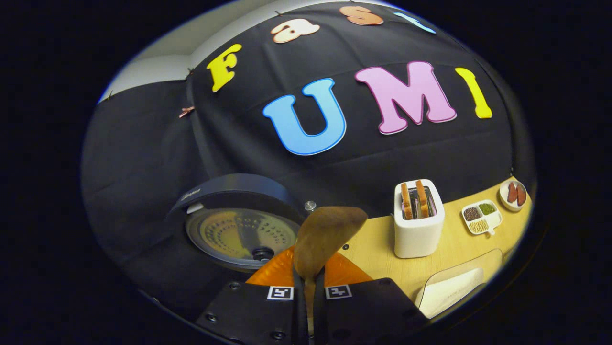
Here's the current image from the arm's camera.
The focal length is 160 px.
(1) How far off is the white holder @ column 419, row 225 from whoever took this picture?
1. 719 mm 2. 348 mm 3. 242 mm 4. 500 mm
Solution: 3.
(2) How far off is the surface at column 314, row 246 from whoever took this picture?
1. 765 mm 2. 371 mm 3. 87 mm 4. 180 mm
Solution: 3.
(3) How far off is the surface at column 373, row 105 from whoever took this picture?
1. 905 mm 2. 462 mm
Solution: 2.
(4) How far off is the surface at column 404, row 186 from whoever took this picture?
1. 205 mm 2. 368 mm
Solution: 2.
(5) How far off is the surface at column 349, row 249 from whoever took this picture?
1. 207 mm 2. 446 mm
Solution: 2.
